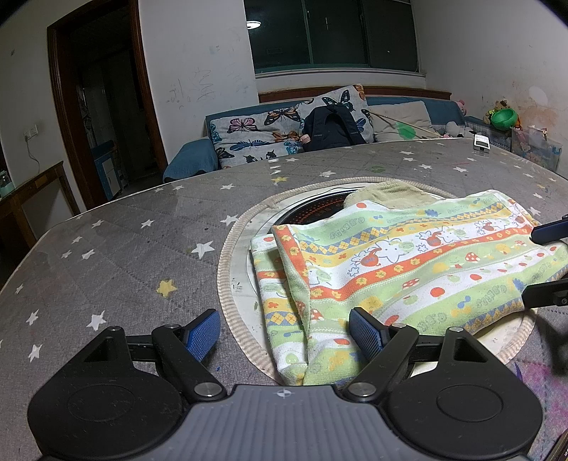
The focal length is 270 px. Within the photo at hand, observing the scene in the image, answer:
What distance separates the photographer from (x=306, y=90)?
188.5cm

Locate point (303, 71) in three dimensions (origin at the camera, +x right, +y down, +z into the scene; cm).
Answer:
(16.6, -164.7, 203.7)

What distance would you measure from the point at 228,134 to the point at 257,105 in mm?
329

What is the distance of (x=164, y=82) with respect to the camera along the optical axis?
1.490 meters

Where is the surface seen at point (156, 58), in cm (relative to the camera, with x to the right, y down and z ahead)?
(-93.9, -137.7, 136.2)

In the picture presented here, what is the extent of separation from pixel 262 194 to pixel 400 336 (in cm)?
29.8

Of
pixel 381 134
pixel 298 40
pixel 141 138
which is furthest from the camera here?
pixel 141 138

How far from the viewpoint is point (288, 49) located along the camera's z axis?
208.0 centimetres

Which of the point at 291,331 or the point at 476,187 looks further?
the point at 476,187

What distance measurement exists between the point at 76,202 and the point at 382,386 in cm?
255.9

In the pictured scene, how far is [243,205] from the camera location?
1.083 ft

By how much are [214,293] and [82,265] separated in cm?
21.6

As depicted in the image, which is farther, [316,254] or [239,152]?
[239,152]

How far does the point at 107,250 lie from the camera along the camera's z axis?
285 millimetres

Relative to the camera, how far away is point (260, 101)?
1.792 m

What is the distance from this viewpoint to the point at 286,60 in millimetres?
2134

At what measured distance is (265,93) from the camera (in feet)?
5.816

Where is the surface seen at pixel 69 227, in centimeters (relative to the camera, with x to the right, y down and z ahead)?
(-43.1, -4.3, 39.4)

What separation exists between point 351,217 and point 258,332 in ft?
0.413

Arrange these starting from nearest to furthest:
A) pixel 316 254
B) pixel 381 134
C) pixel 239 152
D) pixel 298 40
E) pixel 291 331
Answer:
pixel 291 331 → pixel 316 254 → pixel 239 152 → pixel 381 134 → pixel 298 40

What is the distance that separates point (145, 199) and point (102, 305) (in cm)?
27.8

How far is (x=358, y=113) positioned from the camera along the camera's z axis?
166.4 centimetres

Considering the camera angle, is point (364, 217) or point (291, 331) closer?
point (291, 331)
